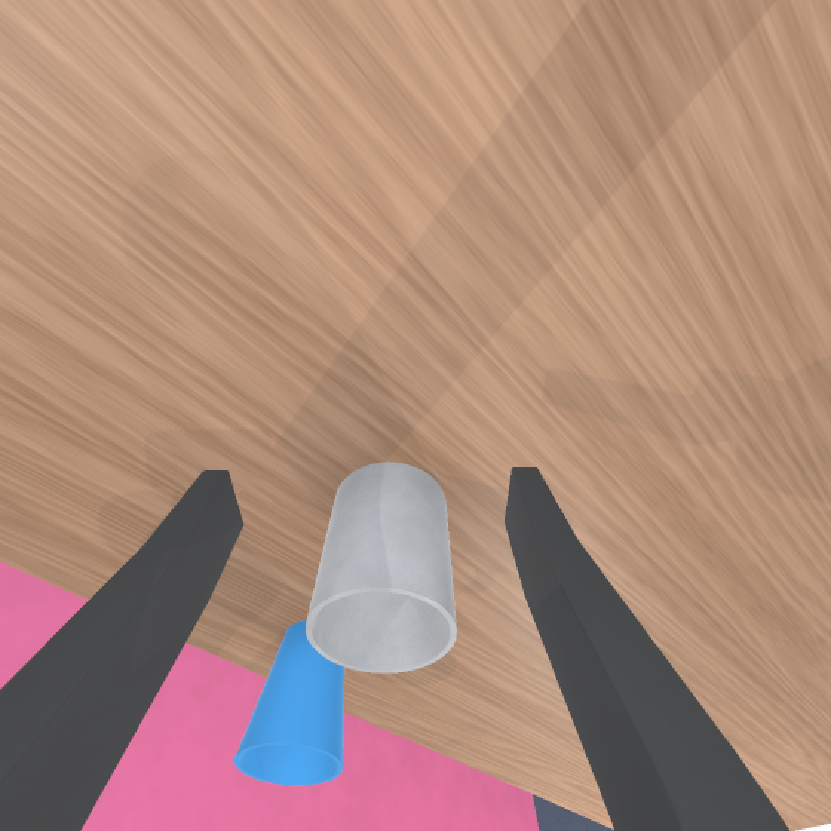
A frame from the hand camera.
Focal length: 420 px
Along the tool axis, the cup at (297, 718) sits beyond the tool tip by 2.3 inches.
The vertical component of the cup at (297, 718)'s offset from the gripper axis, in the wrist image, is 9.8 inches down.
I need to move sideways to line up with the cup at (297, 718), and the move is 2.7 inches to the left.
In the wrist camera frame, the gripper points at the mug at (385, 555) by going down.
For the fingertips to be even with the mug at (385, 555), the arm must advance 2.2 inches.
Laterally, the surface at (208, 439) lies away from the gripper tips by 4.4 inches to the left.
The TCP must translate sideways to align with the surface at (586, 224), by 3.6 inches to the right.
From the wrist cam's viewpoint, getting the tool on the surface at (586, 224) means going up.
